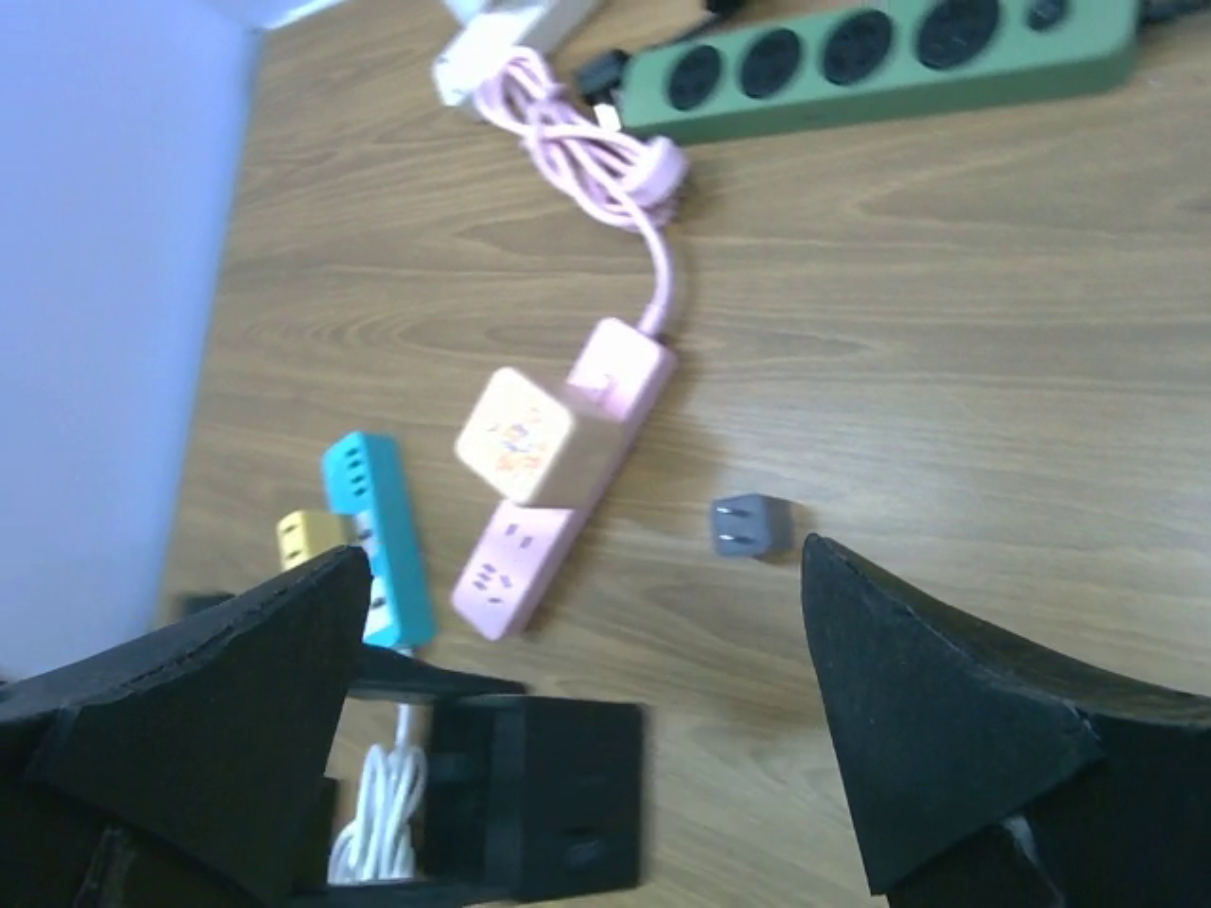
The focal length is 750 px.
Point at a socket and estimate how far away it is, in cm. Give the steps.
Pixel: (922, 57)
Edges: (621, 94), (1135, 29)
Size in pixels = sqrt((1135 - 621)^2 + (94 - 29)^2) = 518 px
True size ≈ 24.6 cm
Distance from the camera = focal length * true size / size in pixels = 750 * 24.6 / 518 = 35.6 cm
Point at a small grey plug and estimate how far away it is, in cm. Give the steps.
Pixel: (750, 524)
Edges: (752, 494), (752, 557)
Size in pixels = 557 - 494 = 63 px
True size ≈ 2.9 cm
Distance from the camera = focal length * true size / size in pixels = 750 * 2.9 / 63 = 34.5 cm
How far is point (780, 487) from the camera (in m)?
0.38
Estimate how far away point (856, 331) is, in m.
0.36
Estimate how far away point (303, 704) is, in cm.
11.9
